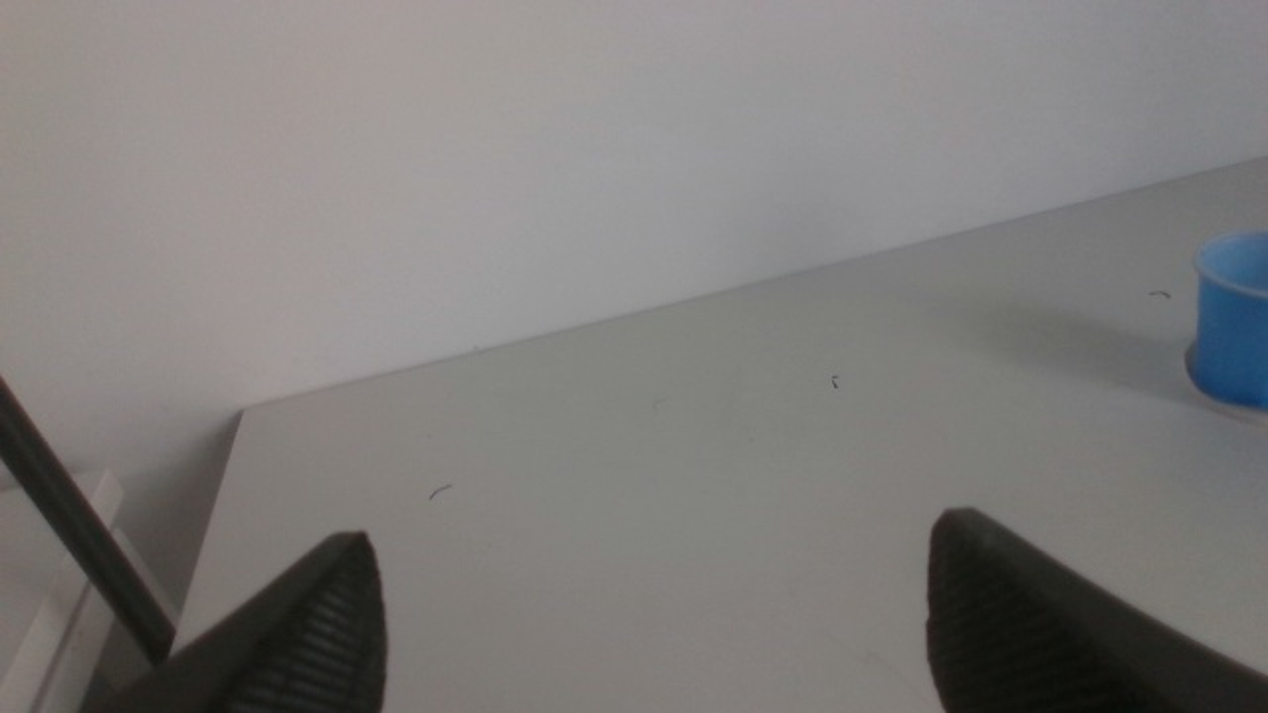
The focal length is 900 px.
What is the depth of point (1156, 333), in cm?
57.6
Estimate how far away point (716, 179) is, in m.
0.646
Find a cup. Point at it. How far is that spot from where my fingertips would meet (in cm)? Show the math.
Where the fingertips would meet: at (663, 590), depth ~ 11.9 cm
Cup: at (1237, 315), depth ~ 46.2 cm
Ahead = object depth - fingertip depth = 46.2 - 11.9 = 34.3 cm
Right of the fingertips ~ 30.6 cm
Down from the fingertips ~ -5.2 cm
Distance = sqrt(ahead**2 + right**2 + down**2) = sqrt(34.3**2 + 30.6**2 + (-5.2)**2) = 46.3 cm
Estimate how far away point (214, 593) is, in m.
0.517
